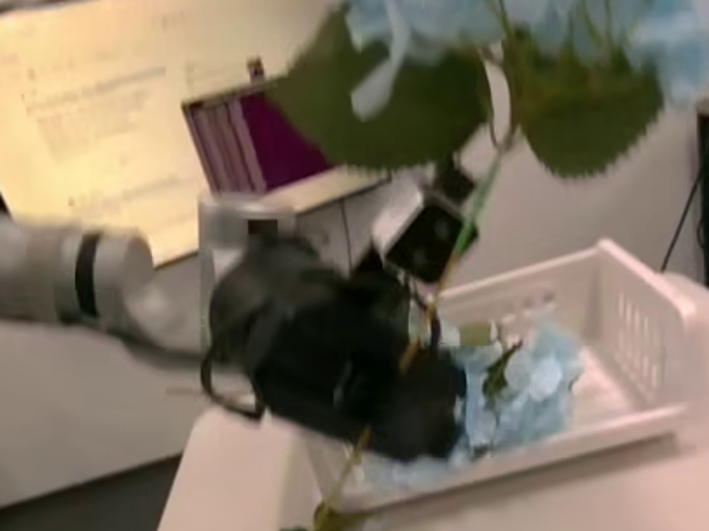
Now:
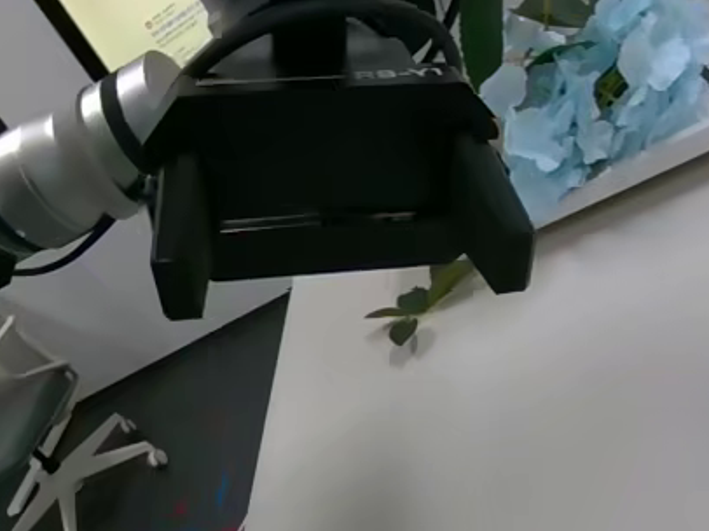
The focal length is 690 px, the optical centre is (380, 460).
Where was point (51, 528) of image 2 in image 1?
out of view
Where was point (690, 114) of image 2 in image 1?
[560, 423]
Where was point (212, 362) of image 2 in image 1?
[61, 519]
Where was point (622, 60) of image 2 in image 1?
[508, 368]
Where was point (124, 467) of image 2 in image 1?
out of view
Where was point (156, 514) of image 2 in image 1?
out of view
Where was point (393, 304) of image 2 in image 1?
out of view
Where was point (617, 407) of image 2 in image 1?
out of view
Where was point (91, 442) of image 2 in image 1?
out of view
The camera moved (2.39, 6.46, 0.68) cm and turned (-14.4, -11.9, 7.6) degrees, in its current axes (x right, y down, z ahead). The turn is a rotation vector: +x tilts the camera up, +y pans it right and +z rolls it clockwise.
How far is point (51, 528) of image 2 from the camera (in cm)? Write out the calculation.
In image 1: out of view, so can't triangulate
Estimated depth: about 251.2 cm
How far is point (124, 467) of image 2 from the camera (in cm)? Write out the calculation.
In image 1: out of view, so can't triangulate
Estimated depth: about 252.5 cm
